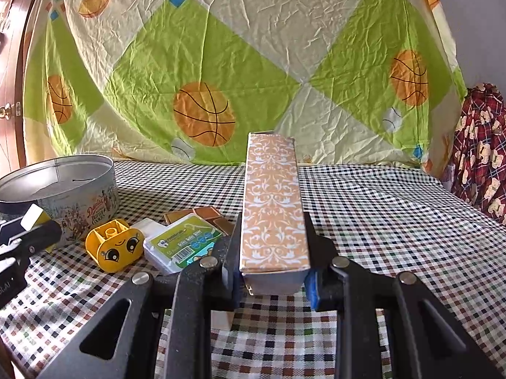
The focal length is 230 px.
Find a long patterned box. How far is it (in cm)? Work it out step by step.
Position in the image: (274, 201)
Edge pixels: (241, 213), (304, 213)
Size in the image = 304 - 241 = 63 px
Actual size ≈ 2.5 cm
Depth = focal length · actual size / size in the image = 230 · 2.5 / 63 = 9.1 cm
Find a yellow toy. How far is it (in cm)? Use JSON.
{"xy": [117, 246], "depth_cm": 16.9}
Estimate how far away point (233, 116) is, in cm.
52.6
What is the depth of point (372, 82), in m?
0.517
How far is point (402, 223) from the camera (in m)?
0.292
